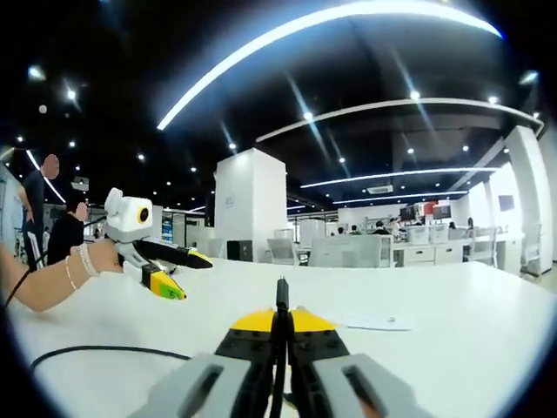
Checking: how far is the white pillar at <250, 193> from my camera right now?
It's 305.3 cm away.
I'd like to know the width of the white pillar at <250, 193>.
About 142.1 cm, judging by the image.
